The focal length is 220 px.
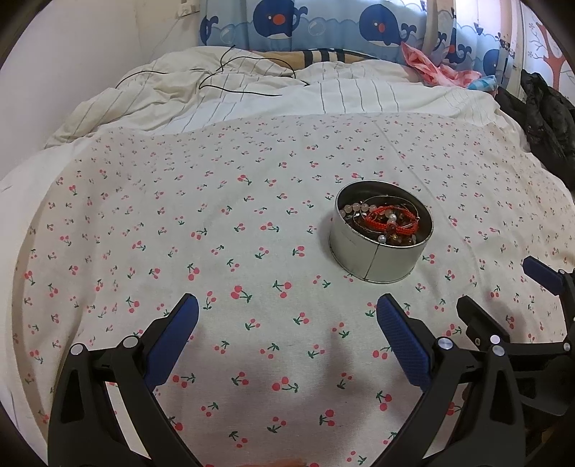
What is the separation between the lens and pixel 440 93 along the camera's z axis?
1.608ft

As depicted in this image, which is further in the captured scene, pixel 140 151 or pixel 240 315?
pixel 140 151

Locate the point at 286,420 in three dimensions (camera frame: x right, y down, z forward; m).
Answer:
(0.001, 0.128, 0.112)

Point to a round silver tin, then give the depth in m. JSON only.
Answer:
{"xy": [377, 259], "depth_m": 0.169}

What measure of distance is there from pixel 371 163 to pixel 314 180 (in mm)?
106

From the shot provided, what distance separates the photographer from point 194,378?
13.5 cm

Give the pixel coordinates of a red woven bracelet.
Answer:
(390, 221)

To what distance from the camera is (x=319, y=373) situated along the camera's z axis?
139mm

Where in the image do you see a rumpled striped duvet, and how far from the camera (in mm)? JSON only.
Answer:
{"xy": [288, 97], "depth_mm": 487}

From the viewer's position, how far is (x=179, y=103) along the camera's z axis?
55.3cm

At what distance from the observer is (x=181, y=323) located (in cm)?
8.5

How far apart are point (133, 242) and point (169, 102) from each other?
55.5 centimetres

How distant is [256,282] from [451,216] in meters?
0.248

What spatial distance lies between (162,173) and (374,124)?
0.398m

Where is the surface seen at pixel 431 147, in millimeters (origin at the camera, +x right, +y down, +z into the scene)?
(282, -167, 337)

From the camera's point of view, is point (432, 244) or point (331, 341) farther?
point (432, 244)

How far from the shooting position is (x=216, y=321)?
171mm

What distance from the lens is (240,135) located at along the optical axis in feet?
1.281

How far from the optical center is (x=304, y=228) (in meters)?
0.230
